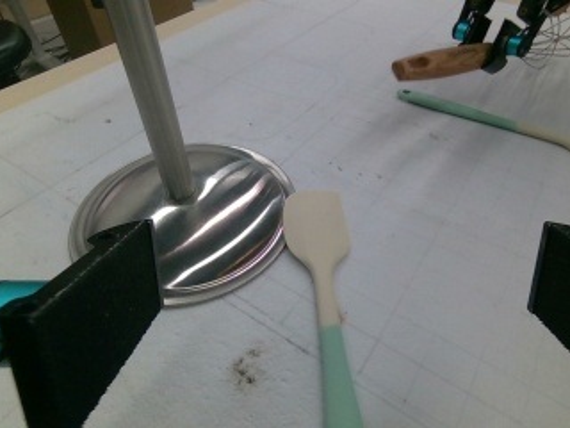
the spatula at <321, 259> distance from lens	23.5 cm.
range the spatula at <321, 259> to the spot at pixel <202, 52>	31.8 cm.
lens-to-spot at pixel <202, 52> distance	44.3 cm.
